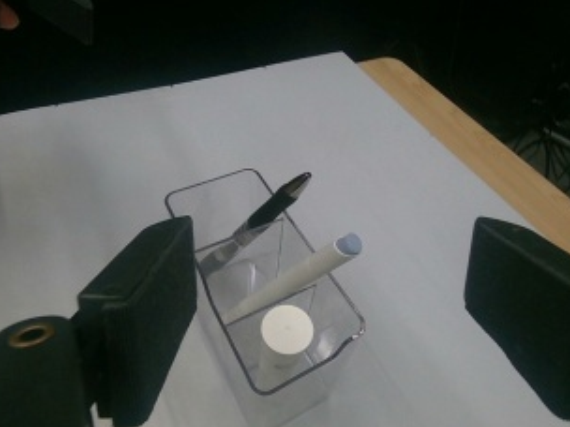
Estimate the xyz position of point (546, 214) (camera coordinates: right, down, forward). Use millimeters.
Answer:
(279, 1, 431)

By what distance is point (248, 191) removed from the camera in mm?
275

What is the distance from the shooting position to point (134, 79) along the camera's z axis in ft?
2.047

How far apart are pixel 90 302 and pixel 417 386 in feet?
0.901

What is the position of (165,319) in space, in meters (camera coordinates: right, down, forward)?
(-0.023, 0.020, 0.077)

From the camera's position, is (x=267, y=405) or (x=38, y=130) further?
(x=38, y=130)

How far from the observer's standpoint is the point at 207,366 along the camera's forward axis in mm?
281

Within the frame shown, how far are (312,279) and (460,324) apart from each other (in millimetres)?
167

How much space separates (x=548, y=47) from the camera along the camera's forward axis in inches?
54.09

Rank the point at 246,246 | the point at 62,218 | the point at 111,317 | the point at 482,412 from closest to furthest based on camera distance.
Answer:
the point at 111,317 < the point at 246,246 < the point at 482,412 < the point at 62,218

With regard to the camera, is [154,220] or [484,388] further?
[154,220]

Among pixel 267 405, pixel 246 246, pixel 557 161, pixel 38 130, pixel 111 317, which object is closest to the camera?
pixel 111 317

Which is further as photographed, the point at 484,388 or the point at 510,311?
the point at 484,388

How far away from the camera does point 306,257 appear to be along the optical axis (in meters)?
0.237

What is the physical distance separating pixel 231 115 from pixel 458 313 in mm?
313

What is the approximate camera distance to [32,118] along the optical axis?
1.419 feet

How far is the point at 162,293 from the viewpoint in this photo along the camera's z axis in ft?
0.245

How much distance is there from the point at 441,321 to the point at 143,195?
279mm

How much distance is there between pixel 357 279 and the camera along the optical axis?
33.7 cm

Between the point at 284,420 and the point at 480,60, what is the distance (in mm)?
1529

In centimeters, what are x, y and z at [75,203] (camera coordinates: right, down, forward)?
(-18.7, -0.9, 36.4)

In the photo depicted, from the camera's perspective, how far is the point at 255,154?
427 millimetres

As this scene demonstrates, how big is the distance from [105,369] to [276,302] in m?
0.174
